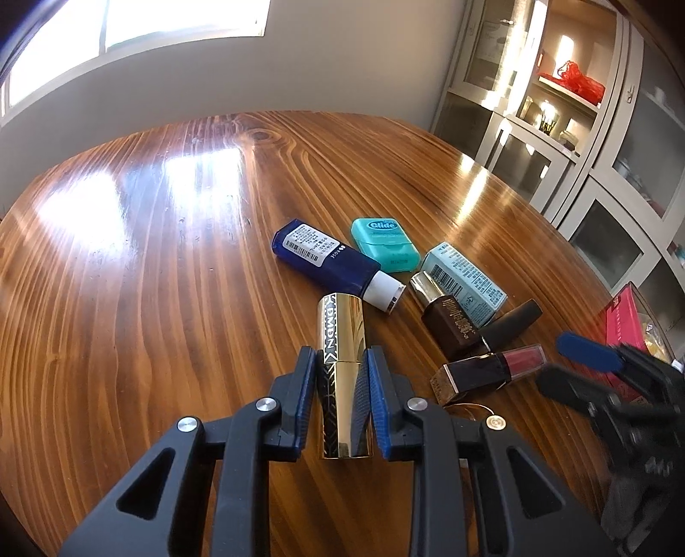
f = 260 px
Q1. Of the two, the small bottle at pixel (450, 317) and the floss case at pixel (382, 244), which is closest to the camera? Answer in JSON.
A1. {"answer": "small bottle"}

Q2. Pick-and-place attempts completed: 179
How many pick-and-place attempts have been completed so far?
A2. 179 attempts

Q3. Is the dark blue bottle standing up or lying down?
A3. It is lying on its side.

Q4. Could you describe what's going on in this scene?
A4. A gripper with two dark jaws is holding a shiny gold tube over a glossy wooden table. Nearby on the table are small toiletries and cosmetics, including a dark blue bottle with a white cap, a teal floss case and a small light blue box. A window and a glass-fronted cabinet can be seen in the background, and part of another gripper shows at the right.

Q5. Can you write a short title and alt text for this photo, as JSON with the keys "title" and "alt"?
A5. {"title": "Picking Up a Gold Tube", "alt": "A gripper holds a gold cosmetic tube above a polished wooden table with several small toiletries on it."}

